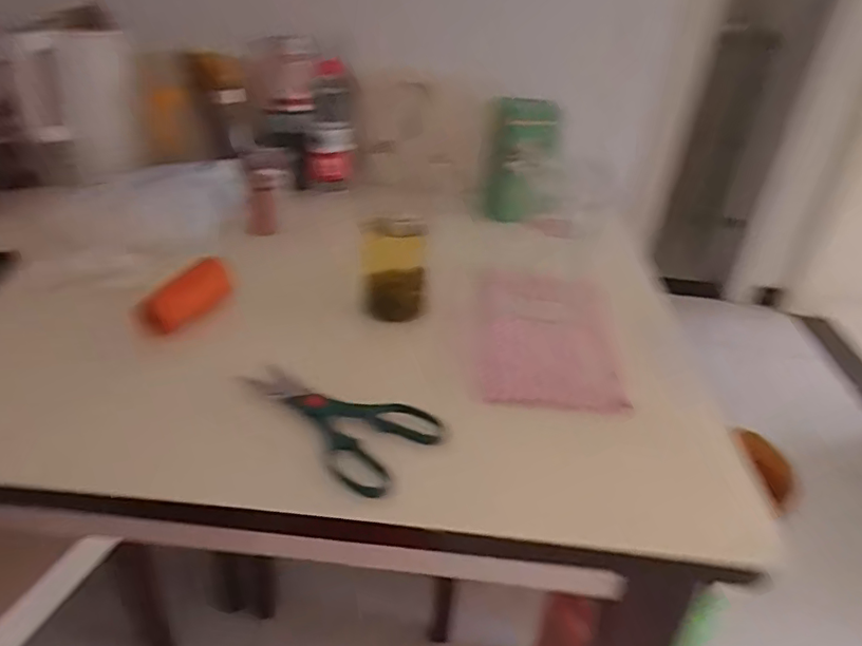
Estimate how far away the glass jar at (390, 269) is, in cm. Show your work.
Opposite edges: (395, 217), (392, 322)
Physical size ≈ 12.0 cm
Size in the image = sqrt((395 - 392)^2 + (322 - 217)^2) = 105 px
Focal length ≈ 600 px
Depth = focal length * physical size / size in the image = 600 * 12.0 / 105 = 68.6 cm
